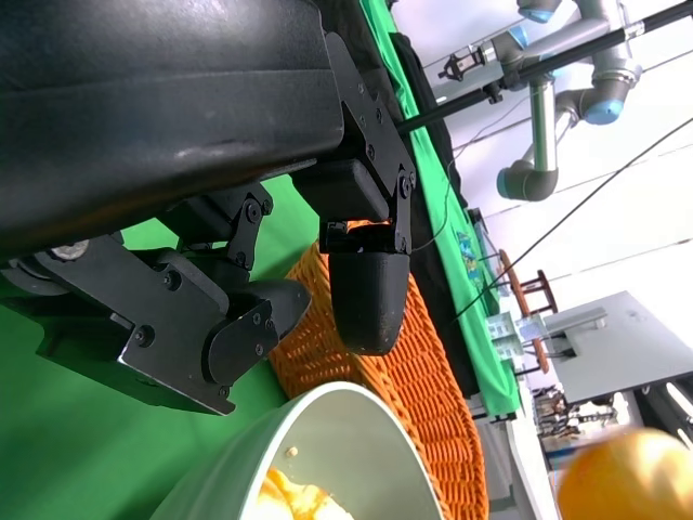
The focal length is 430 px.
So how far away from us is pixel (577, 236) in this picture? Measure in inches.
74.9

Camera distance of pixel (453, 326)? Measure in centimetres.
91.4

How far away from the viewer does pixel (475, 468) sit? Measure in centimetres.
41.1

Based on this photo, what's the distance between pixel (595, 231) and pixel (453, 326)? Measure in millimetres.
1323

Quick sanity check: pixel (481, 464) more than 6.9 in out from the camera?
yes

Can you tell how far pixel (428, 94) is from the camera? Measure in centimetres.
122.0

